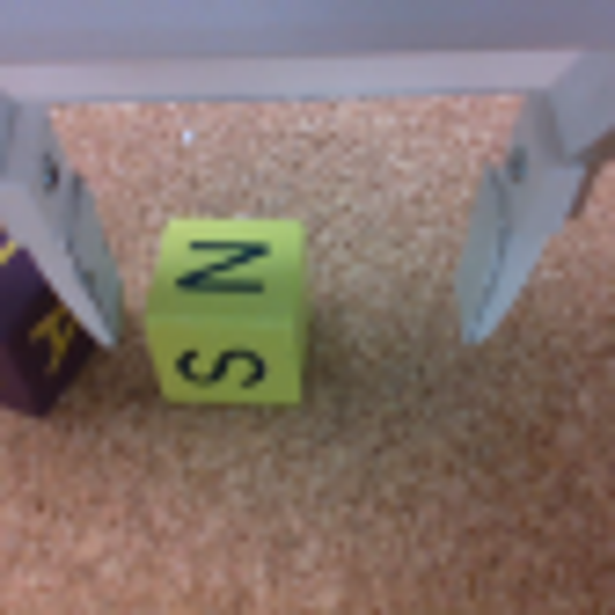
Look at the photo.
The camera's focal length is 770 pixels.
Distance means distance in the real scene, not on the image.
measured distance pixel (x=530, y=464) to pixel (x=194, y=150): 155mm
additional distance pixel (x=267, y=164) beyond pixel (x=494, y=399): 64mm
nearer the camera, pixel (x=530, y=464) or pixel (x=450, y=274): pixel (x=530, y=464)
